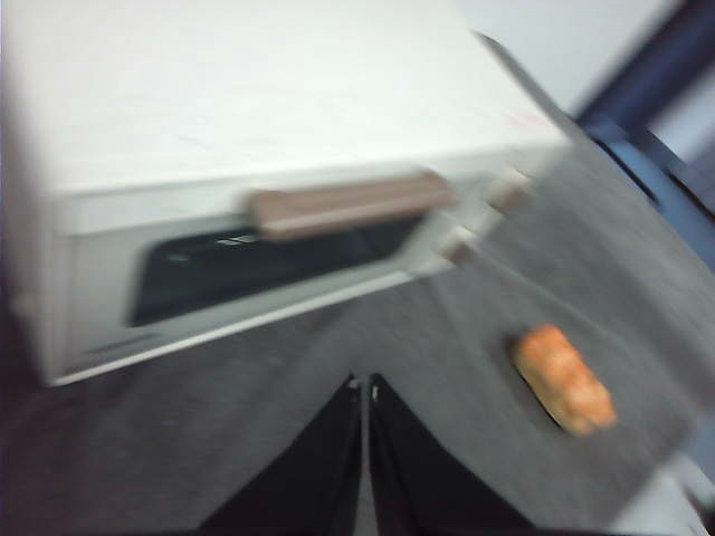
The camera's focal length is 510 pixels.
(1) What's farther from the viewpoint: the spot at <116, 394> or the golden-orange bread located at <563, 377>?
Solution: the golden-orange bread located at <563, 377>
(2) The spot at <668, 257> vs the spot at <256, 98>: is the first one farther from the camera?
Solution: yep
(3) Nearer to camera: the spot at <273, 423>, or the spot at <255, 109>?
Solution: the spot at <255, 109>
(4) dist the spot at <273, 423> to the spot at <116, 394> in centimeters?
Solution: approx. 11.0 cm
